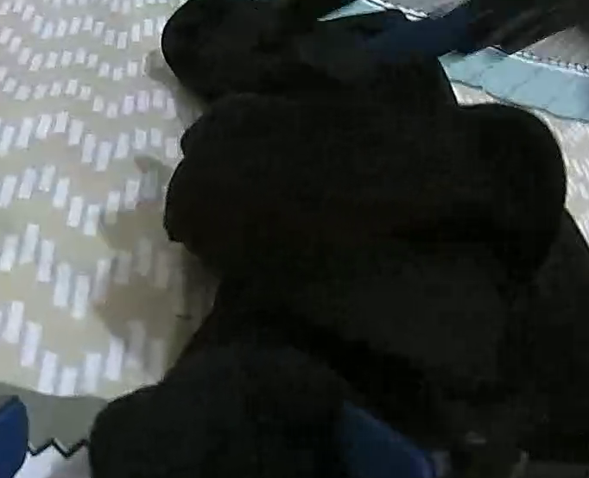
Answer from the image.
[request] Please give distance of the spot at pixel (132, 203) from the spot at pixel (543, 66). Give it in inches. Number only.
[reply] 15.7
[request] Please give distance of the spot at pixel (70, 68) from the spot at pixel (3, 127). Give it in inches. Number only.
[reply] 2.2
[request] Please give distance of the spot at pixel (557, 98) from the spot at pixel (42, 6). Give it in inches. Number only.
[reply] 14.7
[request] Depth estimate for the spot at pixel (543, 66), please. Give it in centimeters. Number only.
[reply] 49.6
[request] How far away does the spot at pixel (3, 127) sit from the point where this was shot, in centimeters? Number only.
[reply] 23.8
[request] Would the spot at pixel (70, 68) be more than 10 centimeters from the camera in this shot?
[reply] yes
